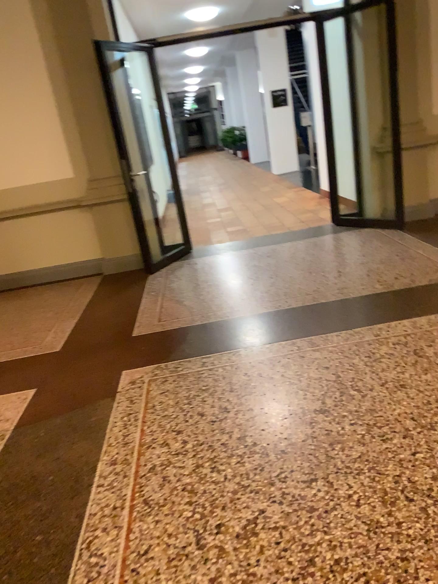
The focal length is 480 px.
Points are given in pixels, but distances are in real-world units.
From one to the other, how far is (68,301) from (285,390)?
2879 mm

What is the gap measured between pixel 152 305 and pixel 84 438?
179cm

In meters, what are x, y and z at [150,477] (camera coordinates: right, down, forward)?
(-0.29, 0.81, 2.06)

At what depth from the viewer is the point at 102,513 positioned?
6.24 ft

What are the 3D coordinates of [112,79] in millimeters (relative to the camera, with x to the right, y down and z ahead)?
(-1038, -2013, 4723)

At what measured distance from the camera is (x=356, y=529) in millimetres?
1632

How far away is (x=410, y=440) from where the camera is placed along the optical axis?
200 centimetres

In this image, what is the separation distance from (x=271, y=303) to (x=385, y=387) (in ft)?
4.66

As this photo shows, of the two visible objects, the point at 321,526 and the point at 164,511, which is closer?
the point at 321,526

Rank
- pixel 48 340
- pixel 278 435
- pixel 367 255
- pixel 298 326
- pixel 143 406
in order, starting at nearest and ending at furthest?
pixel 278 435
pixel 143 406
pixel 298 326
pixel 48 340
pixel 367 255

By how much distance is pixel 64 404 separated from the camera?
9.13ft

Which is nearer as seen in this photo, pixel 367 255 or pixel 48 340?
pixel 48 340

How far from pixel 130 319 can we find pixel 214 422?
5.71ft

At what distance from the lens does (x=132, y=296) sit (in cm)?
452

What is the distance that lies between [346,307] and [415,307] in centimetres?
44

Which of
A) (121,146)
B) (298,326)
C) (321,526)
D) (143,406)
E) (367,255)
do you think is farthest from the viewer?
(121,146)

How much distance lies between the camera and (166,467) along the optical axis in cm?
210

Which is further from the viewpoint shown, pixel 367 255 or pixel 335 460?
pixel 367 255

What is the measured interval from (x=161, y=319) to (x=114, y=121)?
223 centimetres

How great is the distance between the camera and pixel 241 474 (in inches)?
77.9

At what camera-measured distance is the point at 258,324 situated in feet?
11.0

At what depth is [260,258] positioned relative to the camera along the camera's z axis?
4891mm

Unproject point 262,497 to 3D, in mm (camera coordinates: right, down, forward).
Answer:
(169, 804, 1834)
